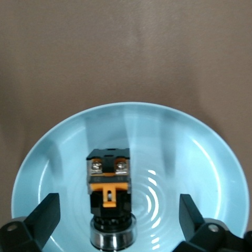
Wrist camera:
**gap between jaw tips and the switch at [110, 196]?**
3.3 centimeters

